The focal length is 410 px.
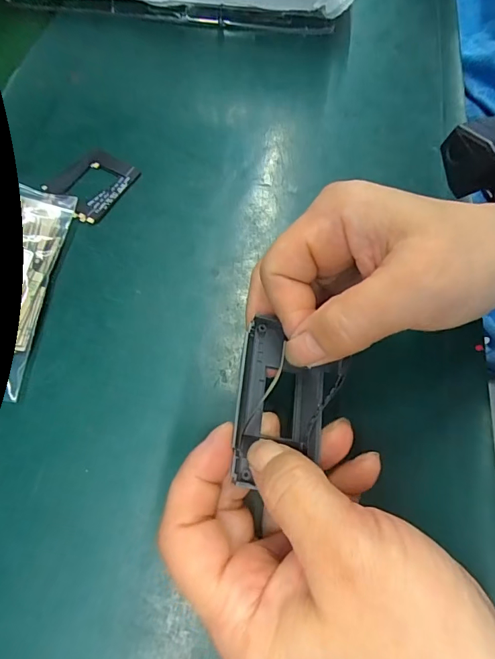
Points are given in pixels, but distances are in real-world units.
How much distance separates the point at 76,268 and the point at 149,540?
163mm

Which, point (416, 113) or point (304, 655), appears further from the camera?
point (416, 113)

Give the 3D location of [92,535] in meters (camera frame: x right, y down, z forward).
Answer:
(-0.073, 0.098, 0.195)

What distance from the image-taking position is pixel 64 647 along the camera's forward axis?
0.18 metres

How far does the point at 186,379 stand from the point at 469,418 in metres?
0.16

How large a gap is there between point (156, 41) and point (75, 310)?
27.3 centimetres

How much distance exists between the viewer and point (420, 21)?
393 millimetres

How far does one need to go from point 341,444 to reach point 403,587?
64mm

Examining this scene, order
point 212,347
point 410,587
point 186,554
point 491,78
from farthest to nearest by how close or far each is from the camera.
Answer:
point 491,78, point 212,347, point 186,554, point 410,587

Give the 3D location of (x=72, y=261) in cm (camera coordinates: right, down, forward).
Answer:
(-11.0, -4.3, 25.9)

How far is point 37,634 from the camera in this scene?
0.584 ft

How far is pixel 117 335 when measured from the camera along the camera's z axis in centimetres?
24.0

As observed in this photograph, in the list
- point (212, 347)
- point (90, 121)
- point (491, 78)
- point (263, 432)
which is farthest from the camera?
point (491, 78)

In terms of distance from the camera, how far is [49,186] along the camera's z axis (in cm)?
28.2

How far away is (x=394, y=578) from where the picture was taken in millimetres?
116

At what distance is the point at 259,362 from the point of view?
0.620ft

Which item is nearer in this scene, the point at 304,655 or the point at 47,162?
the point at 304,655

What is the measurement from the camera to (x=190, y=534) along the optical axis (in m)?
0.14

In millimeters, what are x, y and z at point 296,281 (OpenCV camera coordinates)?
(21, -21, 178)

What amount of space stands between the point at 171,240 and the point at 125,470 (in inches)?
5.72

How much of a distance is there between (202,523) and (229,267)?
0.16 meters

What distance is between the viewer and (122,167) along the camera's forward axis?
11.49 inches

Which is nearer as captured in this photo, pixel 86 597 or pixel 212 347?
pixel 86 597
